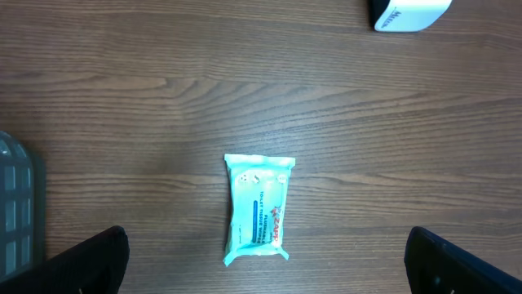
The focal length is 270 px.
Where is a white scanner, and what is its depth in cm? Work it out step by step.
Pixel: (401, 15)
Edges: (373, 15), (440, 15)
Size in pixels = 440 − 373 = 67 px
True size ≈ 8.8 cm
Depth = focal length × true size / size in pixels = 270 × 8.8 / 67 = 35.5 cm
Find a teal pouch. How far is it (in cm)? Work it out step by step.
Pixel: (258, 172)
Edges: (259, 155), (259, 255)
Size in pixels = 255 − 155 = 100 px
True size ≈ 12.1 cm
Depth = focal length × true size / size in pixels = 270 × 12.1 / 100 = 32.7 cm
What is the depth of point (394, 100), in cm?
38.3
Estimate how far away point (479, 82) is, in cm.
40.8
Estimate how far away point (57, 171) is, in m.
0.308
